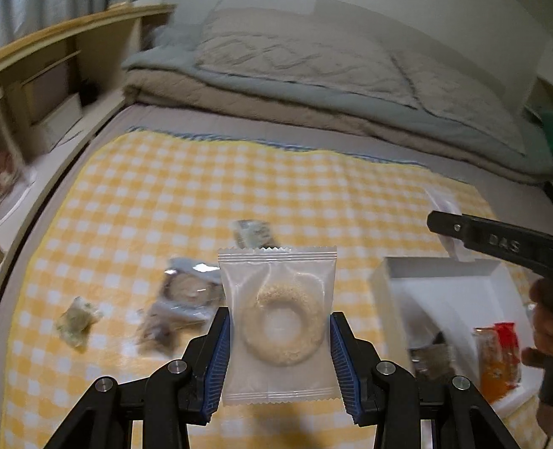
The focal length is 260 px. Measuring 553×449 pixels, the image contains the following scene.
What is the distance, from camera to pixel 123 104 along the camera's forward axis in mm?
659

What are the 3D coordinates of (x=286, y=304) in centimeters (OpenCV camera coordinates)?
(0.5, 3.7, 12.1)

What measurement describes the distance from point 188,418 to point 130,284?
303 millimetres

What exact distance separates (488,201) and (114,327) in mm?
959

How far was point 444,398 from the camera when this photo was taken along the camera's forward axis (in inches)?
2.26

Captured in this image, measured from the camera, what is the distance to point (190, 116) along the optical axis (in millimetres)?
673

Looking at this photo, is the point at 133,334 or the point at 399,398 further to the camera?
the point at 133,334

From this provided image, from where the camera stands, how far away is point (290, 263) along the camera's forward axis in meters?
0.13

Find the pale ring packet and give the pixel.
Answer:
(280, 327)

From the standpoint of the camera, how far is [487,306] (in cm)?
37.6

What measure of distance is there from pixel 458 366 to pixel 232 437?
334 millimetres

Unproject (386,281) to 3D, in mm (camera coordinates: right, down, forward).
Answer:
(152, 77, 343)

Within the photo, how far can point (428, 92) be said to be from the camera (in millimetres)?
750

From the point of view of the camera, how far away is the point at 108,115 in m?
0.59

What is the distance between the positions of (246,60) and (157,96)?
0.28 m

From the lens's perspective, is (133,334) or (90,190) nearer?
(133,334)

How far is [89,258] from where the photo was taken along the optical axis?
1.025 feet

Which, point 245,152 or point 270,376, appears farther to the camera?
point 245,152
